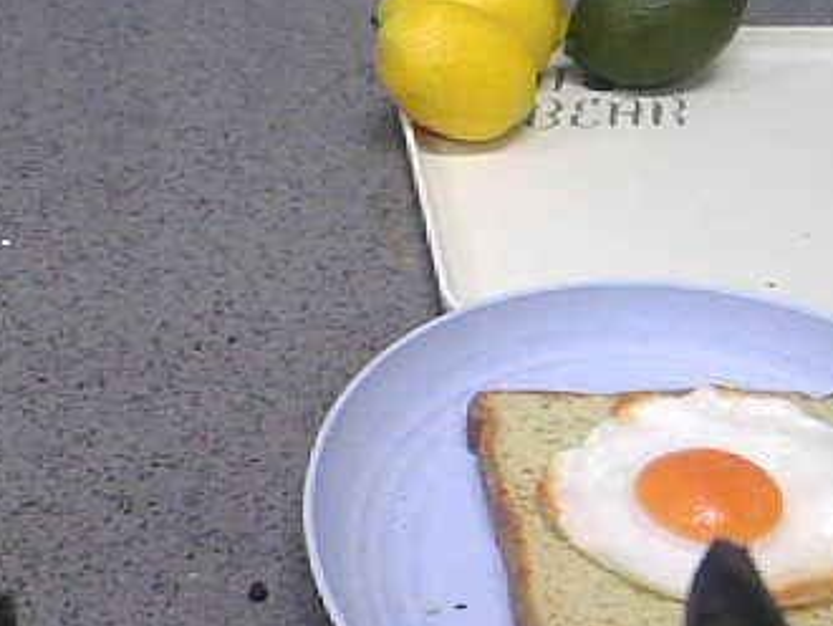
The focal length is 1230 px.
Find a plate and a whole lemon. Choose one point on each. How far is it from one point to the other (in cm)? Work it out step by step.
Plate: pixel (405, 561), depth ≈ 36.3 cm
Whole lemon: pixel (463, 74), depth ≈ 53.1 cm
Offset in the image plane ≈ 19.1 cm
Depth offset = 53.1 - 36.3 = 16.8 cm
Distance = sqrt(offset in the image plane^2 + depth offset^2) = sqrt(19.1^2 + 16.8^2) = 25.4 cm
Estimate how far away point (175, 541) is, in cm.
37.4
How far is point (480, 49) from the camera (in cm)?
53.2
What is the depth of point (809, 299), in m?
0.484
